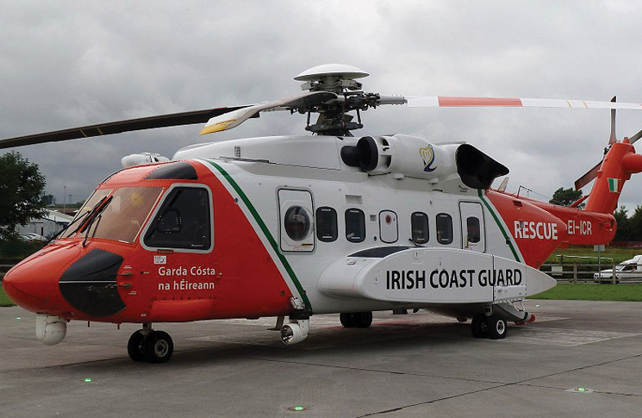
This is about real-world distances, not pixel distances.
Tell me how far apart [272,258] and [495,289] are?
15.0ft

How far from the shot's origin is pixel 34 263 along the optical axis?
9.48 metres

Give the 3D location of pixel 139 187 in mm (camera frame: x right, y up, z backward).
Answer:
(-2535, 300, -10172)

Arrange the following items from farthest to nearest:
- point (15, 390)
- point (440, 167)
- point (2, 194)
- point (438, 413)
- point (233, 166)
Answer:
point (2, 194)
point (440, 167)
point (233, 166)
point (15, 390)
point (438, 413)

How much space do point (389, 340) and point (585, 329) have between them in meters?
4.38

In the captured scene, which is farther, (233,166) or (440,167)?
(440,167)

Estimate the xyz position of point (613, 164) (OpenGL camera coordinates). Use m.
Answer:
(7.13, 1.09, -17.77)

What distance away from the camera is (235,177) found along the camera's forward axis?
35.9ft

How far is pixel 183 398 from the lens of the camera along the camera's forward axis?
7828mm

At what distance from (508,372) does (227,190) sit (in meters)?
4.68

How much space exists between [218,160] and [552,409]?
631cm

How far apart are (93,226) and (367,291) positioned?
13.6ft

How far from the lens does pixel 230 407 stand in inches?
291

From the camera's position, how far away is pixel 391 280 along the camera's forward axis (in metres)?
11.6

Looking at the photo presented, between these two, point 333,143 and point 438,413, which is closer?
point 438,413

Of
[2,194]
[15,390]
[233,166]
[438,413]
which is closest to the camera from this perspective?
[438,413]

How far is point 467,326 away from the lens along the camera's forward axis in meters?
16.1

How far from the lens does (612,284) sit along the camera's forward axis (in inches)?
1394

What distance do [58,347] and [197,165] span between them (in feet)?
15.3

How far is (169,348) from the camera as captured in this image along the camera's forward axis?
1049cm

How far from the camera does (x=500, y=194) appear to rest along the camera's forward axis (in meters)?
15.0

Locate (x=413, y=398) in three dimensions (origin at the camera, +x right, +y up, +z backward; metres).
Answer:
(0.98, -2.01, -7.74)

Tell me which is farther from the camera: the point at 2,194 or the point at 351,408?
the point at 2,194
